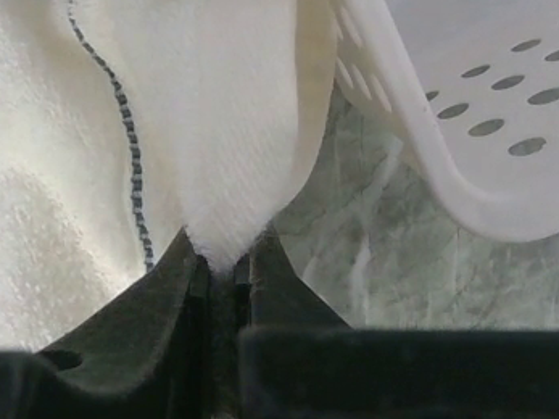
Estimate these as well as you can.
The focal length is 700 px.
Looking through the camera, the spot at pixel [113, 350] is about 7.8 centimetres away.
The distance between the lens and the spot at pixel [534, 28] is 18.2 centimetres.
The camera depth at the spot at pixel [440, 74] is 18.0 centimetres.
The spot at pixel [179, 74] has a depth from the camera of 13.8 centimetres.
In camera coordinates, the spot at pixel [53, 329] has a depth of 18.4 centimetres.
